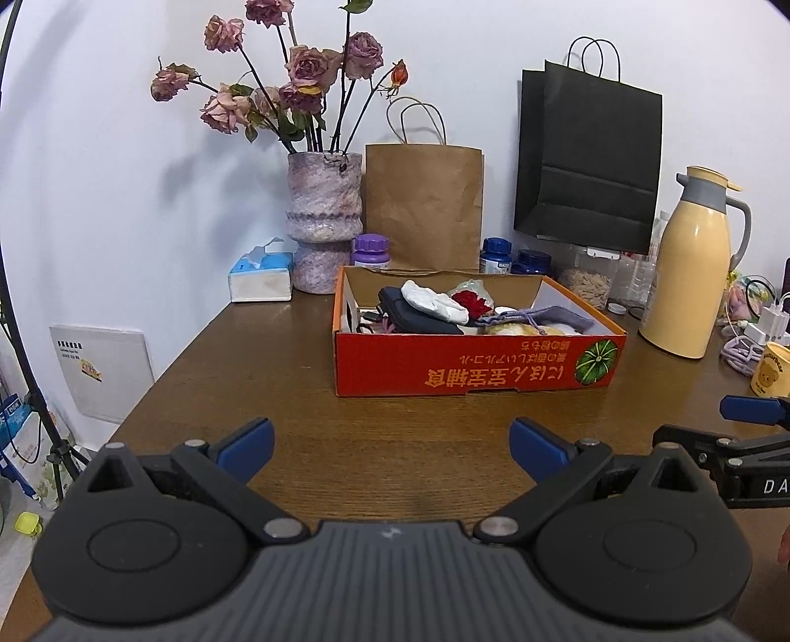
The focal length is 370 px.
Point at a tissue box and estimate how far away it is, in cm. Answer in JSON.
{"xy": [259, 275], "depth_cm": 55.6}
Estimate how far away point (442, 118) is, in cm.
59.8
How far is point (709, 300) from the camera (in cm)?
42.8
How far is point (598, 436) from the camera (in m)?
0.309
